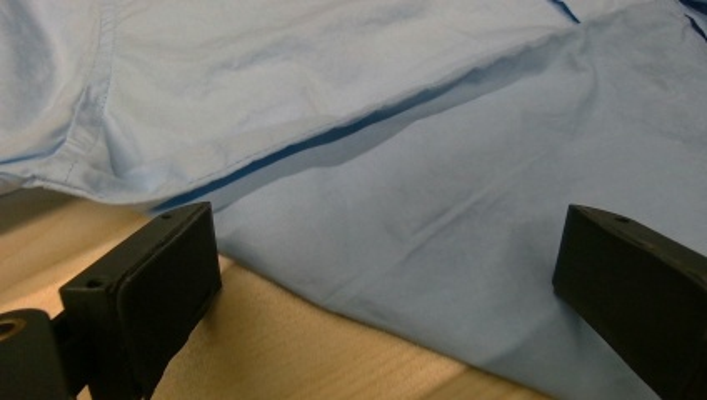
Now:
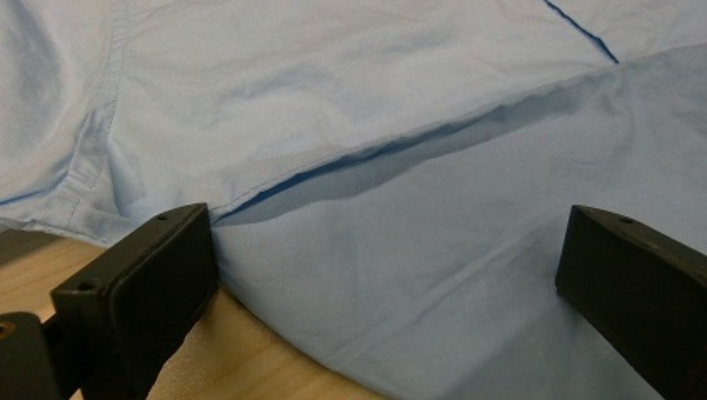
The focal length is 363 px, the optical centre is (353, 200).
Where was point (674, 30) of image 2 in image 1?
out of view
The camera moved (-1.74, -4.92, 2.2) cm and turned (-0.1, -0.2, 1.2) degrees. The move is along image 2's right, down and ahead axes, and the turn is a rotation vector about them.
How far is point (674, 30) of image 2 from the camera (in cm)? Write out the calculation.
Same point in image 1: out of view, so can't triangulate
Depth ≈ 13.9 cm
